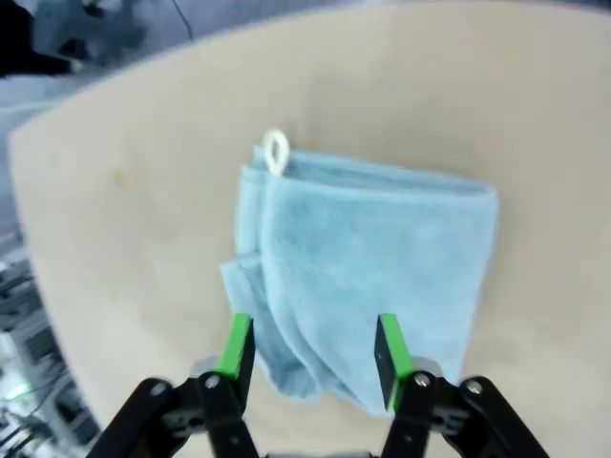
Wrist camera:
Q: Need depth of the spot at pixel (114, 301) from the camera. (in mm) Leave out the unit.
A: 362
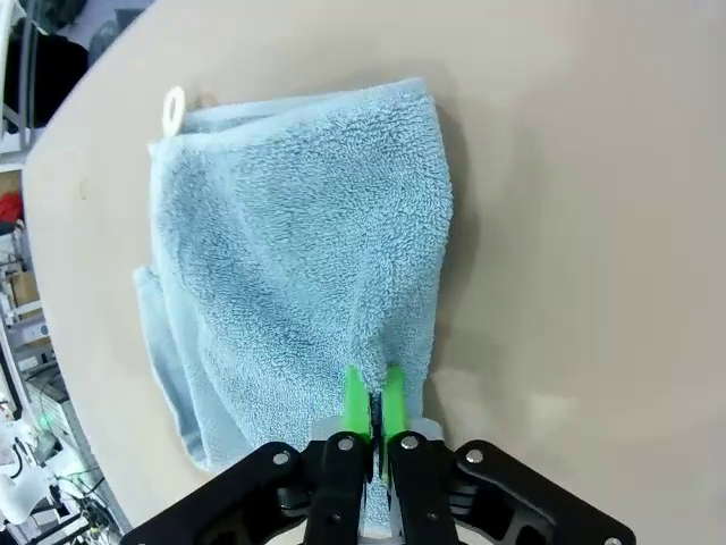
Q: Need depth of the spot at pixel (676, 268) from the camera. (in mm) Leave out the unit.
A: 106
